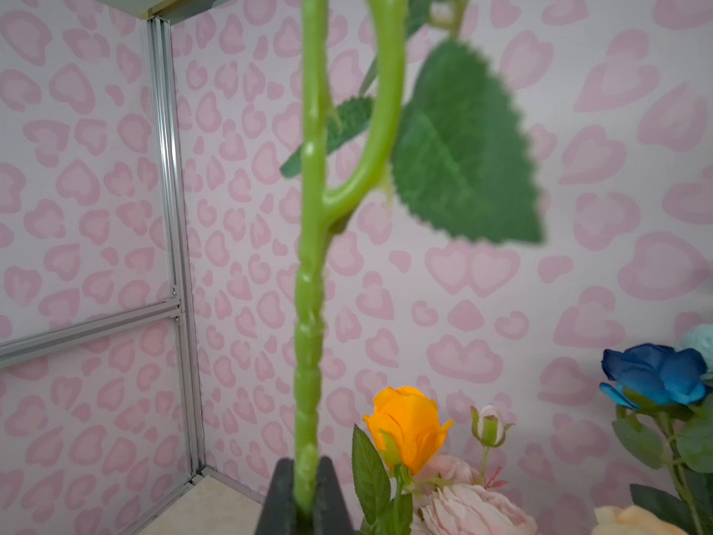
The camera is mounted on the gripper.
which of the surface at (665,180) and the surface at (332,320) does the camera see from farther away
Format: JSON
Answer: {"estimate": "surface at (332,320)"}
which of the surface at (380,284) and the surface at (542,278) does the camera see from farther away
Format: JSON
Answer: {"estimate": "surface at (380,284)"}
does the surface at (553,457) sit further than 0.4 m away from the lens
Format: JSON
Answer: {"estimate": true}
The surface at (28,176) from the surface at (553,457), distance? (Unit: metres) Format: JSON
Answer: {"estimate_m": 0.880}
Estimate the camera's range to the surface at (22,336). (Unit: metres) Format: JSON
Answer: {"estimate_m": 0.484}
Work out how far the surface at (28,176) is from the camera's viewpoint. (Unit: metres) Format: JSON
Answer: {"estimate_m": 0.487}
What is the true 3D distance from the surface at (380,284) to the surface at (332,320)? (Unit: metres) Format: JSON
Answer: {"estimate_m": 0.111}
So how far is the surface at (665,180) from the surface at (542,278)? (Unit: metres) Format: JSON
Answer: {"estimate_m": 0.149}
